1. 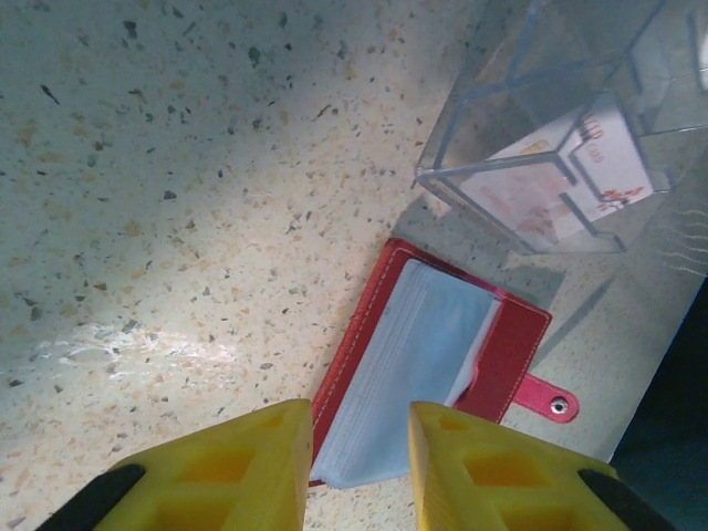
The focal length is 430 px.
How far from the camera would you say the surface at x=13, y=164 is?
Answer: 8.3 centimeters or so.
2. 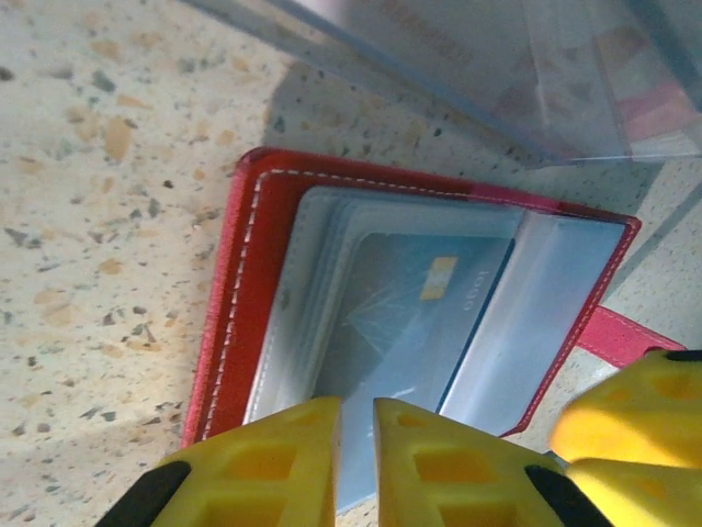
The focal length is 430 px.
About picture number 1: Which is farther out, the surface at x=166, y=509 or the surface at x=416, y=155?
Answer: The surface at x=416, y=155, I'd say.
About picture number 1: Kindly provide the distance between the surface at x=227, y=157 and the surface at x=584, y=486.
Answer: I'd say 10.0 centimeters.
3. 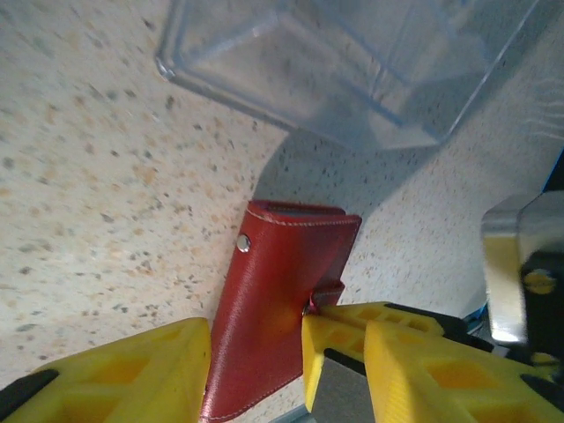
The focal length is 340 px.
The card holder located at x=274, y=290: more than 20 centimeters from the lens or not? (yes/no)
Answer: No.
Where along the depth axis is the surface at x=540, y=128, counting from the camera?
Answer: 41.2 centimeters.
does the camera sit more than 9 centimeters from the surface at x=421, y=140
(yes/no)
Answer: Yes.
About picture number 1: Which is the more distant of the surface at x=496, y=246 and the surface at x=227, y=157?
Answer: That would be the surface at x=496, y=246.
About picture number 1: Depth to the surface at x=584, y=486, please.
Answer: About 5.8 centimeters from the camera.
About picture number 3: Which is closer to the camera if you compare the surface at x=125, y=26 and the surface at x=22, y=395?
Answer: That's the surface at x=22, y=395.
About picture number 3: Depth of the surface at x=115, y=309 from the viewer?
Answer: About 12.3 centimeters from the camera.
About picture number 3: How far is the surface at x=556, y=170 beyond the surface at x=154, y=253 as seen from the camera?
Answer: Depth difference is 46.4 centimeters.
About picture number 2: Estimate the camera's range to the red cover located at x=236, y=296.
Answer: Roughly 7.3 centimeters from the viewpoint.
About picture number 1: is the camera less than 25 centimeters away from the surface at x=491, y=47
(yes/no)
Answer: Yes.
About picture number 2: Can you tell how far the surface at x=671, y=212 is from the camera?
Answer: I'd say 19.6 centimeters.
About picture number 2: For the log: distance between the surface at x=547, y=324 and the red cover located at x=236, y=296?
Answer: About 11.9 centimeters.
